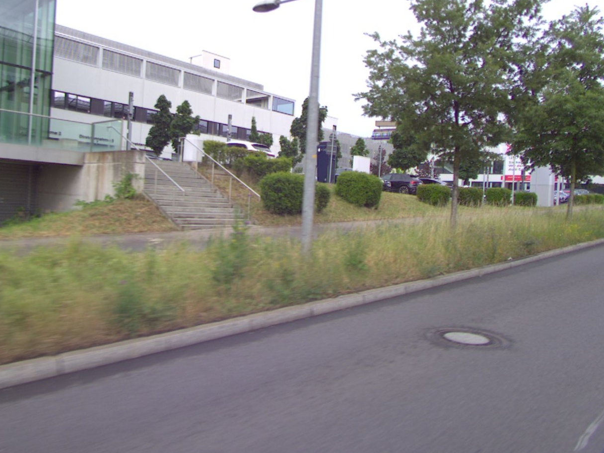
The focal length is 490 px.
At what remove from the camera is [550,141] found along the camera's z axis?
75.2 ft

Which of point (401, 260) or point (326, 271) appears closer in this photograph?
point (326, 271)

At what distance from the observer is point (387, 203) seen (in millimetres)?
24735

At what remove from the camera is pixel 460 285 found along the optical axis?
9.17m

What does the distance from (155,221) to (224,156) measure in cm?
675

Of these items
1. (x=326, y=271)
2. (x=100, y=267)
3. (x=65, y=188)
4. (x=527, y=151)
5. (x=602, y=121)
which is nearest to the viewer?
(x=100, y=267)

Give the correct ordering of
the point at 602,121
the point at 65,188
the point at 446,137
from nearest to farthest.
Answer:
the point at 446,137 → the point at 65,188 → the point at 602,121

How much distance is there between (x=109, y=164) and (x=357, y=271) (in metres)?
9.99

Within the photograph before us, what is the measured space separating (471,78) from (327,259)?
6689 mm

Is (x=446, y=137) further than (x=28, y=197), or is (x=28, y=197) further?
(x=28, y=197)

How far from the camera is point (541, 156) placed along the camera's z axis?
24.0 metres

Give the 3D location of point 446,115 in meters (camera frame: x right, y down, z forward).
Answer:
(4.14, -3.11, 14.89)

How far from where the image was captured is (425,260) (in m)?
9.88

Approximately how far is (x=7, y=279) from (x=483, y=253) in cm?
944

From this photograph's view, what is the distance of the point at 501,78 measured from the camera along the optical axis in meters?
11.4

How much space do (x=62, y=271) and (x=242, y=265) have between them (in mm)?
2355

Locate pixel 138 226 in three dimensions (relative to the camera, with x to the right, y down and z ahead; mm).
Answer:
(-4250, 25, 12421)

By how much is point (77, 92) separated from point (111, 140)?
544 cm

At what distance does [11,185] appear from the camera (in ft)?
57.8

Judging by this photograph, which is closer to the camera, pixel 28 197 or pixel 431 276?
pixel 431 276

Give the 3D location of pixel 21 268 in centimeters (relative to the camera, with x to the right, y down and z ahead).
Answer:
(-344, 51, 568)

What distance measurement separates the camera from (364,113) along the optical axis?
14707 millimetres

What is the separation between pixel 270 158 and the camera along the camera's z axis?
1952cm
